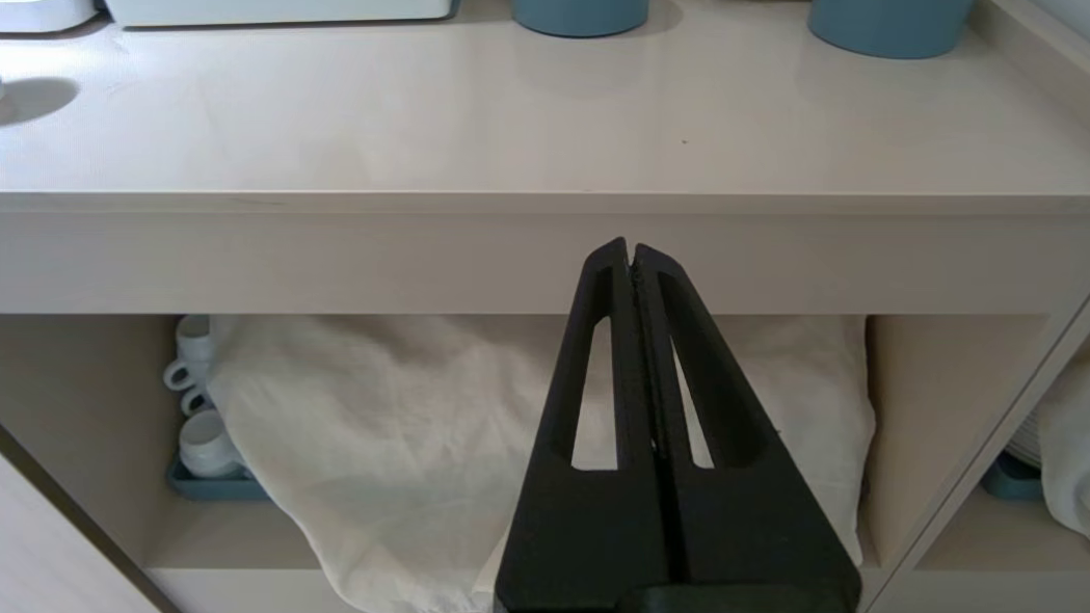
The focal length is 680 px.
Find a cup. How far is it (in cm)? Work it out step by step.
Position in the image: (209, 455)
Endpoints: (190, 418), (221, 477)
Apparent span = √((221 − 190)² + (477 − 418)²) = 67 px
True span ≈ 7.4 cm
Depth = focal length × true span / apparent span = 680 × 7.4 / 67 = 75.1 cm
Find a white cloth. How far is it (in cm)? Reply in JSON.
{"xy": [379, 406], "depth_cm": 70.2}
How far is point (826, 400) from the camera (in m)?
0.70
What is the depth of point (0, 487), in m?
0.58
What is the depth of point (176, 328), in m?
0.78
